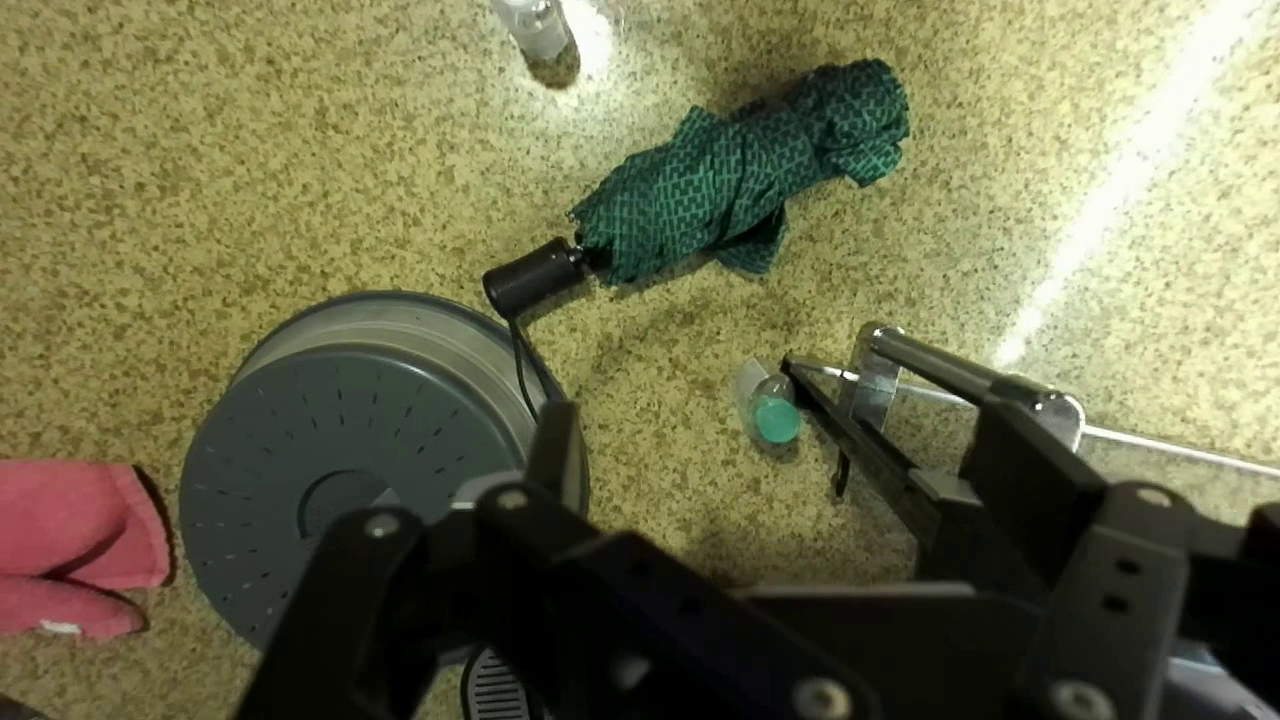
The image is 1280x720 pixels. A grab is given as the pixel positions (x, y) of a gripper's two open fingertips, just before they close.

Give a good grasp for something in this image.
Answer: [[731, 425], [803, 377]]

